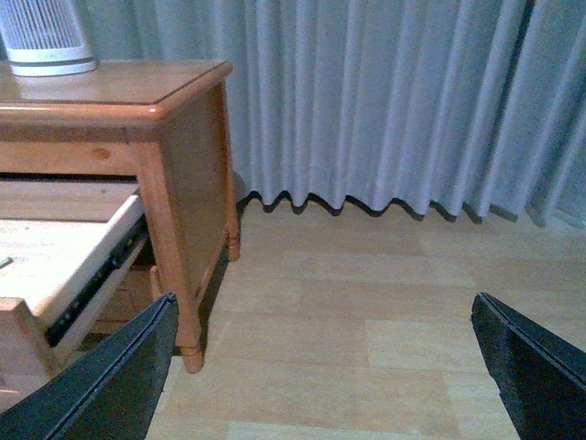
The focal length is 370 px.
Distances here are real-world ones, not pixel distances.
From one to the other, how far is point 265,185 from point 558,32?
33.53 inches

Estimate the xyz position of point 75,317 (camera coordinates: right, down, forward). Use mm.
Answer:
(-217, 93, 360)

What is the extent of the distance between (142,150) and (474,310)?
0.456m

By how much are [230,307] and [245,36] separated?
2.254ft

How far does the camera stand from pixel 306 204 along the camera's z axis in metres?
1.313

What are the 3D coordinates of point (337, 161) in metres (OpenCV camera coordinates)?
(0.129, -0.184, 1.073)

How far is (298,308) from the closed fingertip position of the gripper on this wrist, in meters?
0.780

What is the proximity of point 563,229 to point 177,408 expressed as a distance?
122.4 centimetres

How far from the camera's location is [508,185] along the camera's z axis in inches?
44.20

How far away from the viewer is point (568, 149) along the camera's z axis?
1005mm

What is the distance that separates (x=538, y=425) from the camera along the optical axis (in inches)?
3.06

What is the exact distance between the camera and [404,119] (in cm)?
102.9

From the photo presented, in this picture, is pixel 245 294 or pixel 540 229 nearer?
pixel 245 294

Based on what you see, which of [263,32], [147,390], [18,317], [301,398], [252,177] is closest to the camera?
[147,390]

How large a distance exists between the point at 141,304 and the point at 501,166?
104.2 centimetres

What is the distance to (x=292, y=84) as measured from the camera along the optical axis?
0.977 meters

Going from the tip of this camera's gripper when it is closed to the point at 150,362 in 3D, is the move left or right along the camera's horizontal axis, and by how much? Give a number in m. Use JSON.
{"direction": "left", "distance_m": 0.041}

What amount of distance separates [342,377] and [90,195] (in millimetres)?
538

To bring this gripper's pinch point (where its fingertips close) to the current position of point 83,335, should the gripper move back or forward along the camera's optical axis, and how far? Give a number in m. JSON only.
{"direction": "forward", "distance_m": 0.270}

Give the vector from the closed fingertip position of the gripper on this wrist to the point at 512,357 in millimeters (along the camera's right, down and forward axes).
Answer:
(43, 9, -16)

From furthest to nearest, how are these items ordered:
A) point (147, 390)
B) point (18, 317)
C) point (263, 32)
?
point (263, 32) → point (18, 317) → point (147, 390)

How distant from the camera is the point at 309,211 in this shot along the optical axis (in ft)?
4.181

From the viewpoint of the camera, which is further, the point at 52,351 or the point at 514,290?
the point at 514,290

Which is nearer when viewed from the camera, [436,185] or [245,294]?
[245,294]

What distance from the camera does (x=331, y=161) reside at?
1.089 m

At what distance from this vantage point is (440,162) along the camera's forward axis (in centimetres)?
109.8

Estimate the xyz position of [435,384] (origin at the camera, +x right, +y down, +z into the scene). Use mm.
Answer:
(266, 300, 679)
